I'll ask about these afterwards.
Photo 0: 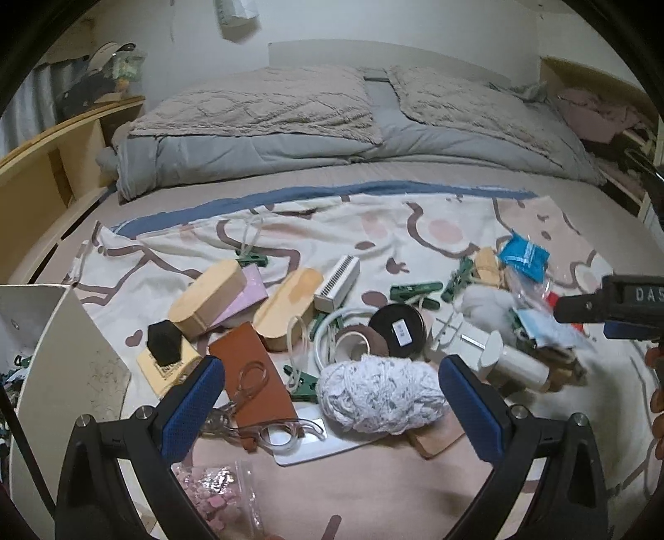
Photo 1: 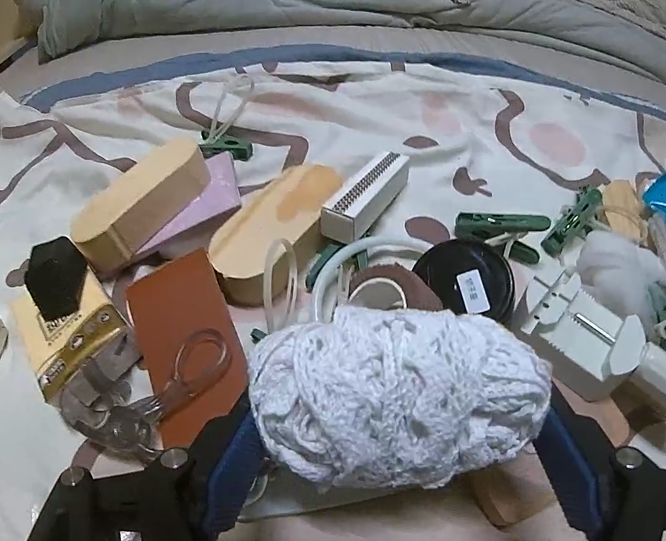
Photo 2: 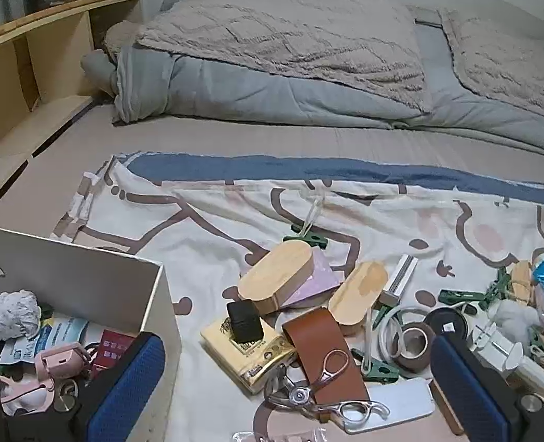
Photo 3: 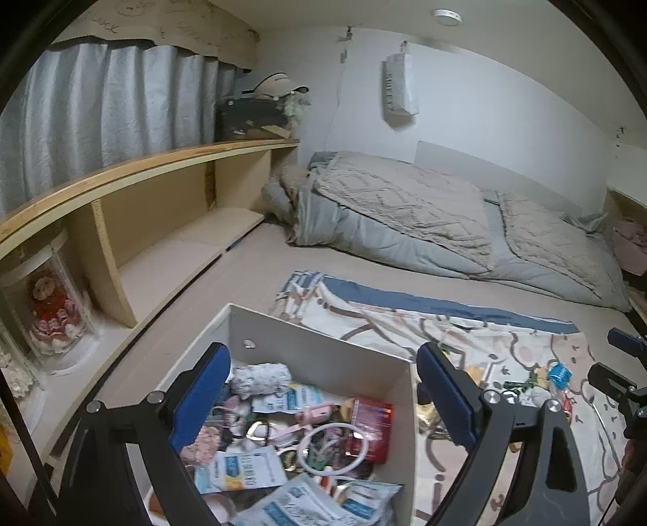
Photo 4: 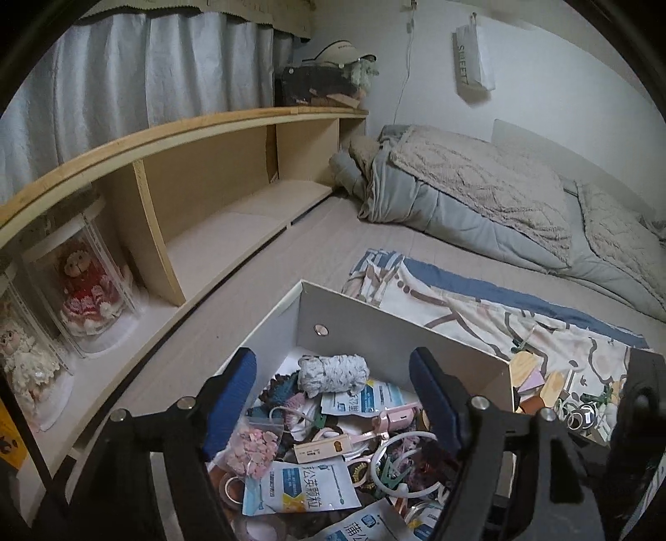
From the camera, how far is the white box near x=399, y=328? around 265 mm
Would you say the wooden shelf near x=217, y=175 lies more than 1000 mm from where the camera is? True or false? false
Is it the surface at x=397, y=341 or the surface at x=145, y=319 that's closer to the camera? the surface at x=397, y=341
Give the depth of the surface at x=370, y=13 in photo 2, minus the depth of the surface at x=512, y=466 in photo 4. 565 mm
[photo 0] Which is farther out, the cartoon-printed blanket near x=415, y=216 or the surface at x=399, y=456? the cartoon-printed blanket near x=415, y=216
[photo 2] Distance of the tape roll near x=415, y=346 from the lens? around 251 mm
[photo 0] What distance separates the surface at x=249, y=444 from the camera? around 148 mm
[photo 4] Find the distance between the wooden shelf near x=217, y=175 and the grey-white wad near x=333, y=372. around 656 mm
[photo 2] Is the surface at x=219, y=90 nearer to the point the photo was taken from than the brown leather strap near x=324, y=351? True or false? false
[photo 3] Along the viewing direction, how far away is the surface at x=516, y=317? around 541 mm
